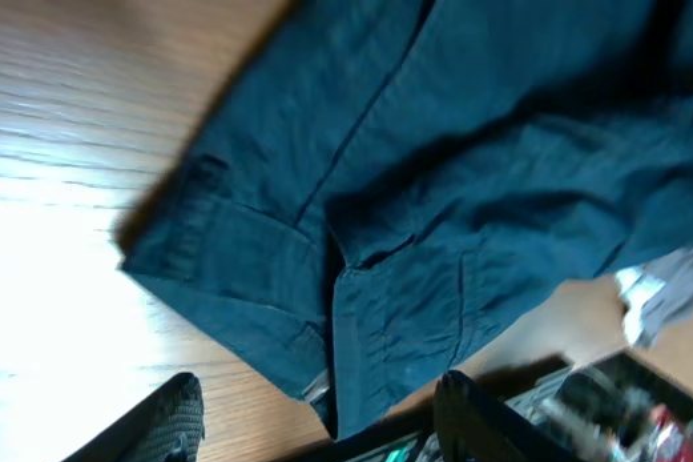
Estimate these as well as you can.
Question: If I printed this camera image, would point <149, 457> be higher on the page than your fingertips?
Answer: No

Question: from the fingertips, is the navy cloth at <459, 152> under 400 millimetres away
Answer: Yes

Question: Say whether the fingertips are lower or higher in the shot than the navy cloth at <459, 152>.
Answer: Lower

